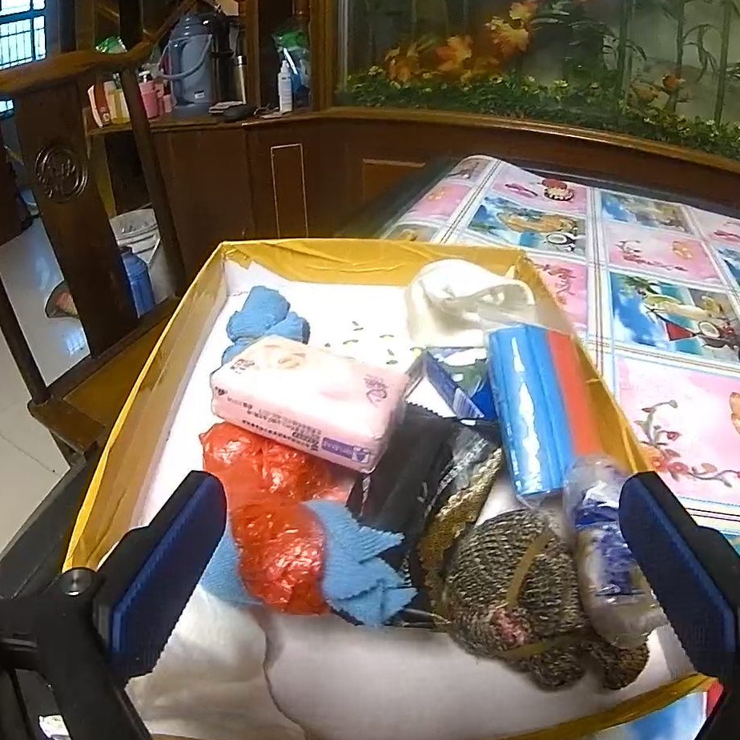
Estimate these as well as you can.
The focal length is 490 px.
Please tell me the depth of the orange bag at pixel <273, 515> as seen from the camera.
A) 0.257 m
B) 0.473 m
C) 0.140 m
C
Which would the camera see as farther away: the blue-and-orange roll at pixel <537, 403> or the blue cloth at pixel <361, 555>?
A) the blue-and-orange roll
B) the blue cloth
A
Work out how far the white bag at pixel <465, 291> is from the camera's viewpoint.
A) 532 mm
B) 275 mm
B
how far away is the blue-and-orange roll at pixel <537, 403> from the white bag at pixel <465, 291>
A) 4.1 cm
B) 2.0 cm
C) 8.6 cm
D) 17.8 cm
C
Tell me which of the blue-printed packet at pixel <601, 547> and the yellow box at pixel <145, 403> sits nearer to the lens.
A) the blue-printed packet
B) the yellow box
A
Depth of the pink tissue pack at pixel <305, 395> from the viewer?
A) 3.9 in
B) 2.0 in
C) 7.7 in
C
